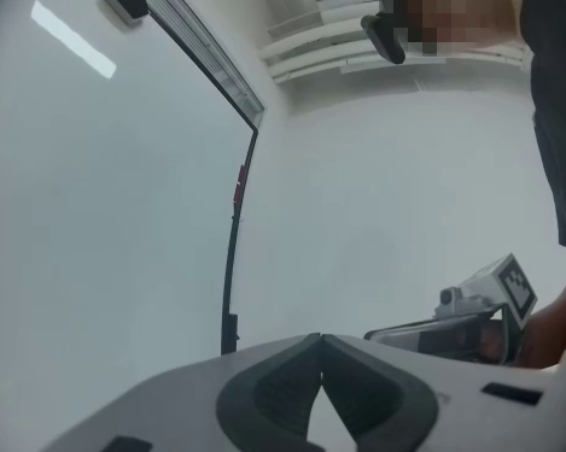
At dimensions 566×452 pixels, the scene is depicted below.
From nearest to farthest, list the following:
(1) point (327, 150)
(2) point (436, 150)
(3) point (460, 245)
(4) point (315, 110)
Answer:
1. (3) point (460, 245)
2. (2) point (436, 150)
3. (1) point (327, 150)
4. (4) point (315, 110)

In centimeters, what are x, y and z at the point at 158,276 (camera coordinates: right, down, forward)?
(-24.6, 9.2, 32.8)

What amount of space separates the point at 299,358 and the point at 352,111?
1.66m

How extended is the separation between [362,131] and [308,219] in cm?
76.3

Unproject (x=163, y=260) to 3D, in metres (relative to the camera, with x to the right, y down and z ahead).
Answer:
(-0.241, 0.064, 0.342)

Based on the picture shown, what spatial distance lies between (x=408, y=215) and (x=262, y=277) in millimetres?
937

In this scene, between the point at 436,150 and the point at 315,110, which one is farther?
the point at 315,110

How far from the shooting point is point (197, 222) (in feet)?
1.39

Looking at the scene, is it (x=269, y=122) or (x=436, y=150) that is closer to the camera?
(x=436, y=150)

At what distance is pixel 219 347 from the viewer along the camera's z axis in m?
0.40

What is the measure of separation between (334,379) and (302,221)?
1072mm

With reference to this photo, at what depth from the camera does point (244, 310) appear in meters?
1.03

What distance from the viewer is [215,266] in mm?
450

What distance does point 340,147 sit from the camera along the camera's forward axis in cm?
120.3

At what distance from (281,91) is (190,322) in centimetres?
189.5

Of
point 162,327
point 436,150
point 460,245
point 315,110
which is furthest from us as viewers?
point 315,110

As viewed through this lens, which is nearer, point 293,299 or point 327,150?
point 293,299

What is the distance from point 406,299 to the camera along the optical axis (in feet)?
2.24

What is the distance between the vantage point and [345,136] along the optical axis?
4.006 ft

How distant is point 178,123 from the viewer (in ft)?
1.29

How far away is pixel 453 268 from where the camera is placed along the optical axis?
0.61 metres

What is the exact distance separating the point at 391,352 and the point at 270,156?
143.0 cm

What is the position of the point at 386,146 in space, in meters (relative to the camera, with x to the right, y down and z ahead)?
(0.651, -0.540, 1.023)
